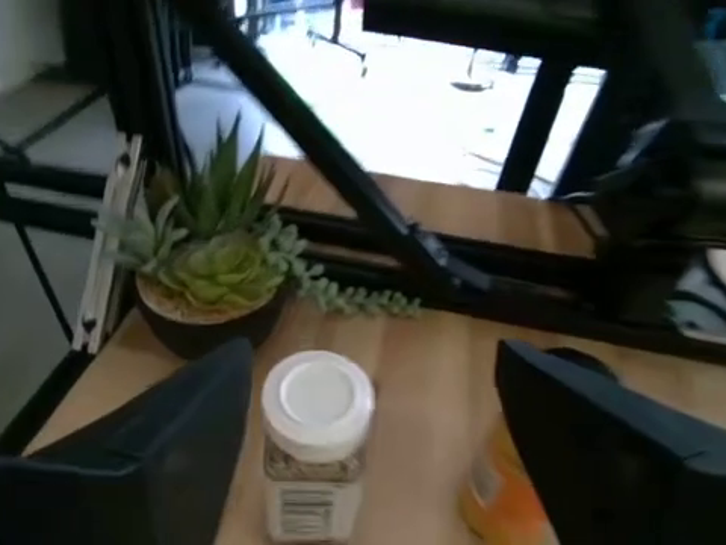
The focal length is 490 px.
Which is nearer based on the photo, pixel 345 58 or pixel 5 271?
pixel 5 271

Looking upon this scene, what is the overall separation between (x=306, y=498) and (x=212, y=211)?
173 millimetres

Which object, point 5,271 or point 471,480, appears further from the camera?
point 5,271

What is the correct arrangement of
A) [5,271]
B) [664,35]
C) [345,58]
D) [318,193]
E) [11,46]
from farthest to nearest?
[345,58] > [11,46] > [5,271] > [318,193] > [664,35]

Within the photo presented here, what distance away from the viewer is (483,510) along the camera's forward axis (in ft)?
0.815

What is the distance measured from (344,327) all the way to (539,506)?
6.90 inches

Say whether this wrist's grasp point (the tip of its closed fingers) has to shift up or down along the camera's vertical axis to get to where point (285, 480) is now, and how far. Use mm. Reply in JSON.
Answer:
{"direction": "down", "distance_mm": 66}

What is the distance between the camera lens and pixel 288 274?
1.045 ft

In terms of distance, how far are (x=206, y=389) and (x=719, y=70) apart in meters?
0.374

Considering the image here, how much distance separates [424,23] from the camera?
0.540m

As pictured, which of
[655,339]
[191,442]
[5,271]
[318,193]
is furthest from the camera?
[5,271]

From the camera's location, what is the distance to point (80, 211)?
1.264 feet

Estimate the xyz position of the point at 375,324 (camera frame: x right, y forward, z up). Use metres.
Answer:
(0.009, 0.364, -0.039)

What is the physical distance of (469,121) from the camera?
2103 mm

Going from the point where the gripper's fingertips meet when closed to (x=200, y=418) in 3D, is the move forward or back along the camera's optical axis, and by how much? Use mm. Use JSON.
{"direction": "back", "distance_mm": 36}

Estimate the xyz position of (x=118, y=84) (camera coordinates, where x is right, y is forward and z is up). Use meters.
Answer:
(-0.153, 0.296, 0.118)

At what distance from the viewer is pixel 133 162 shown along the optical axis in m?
0.315

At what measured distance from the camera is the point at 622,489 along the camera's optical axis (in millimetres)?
70

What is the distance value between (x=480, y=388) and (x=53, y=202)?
37.3 cm

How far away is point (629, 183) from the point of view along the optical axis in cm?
30.6

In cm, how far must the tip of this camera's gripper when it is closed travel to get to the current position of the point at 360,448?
10.3

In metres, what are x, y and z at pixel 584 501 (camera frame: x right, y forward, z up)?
(0.034, 0.078, -0.036)

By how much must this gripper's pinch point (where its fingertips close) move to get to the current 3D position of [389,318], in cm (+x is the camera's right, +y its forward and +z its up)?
(1.6, 26.1, -1.6)

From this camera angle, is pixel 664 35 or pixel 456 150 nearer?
pixel 664 35

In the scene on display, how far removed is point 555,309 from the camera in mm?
369

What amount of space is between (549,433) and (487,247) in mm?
334

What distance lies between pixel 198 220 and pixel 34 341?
3.300 feet
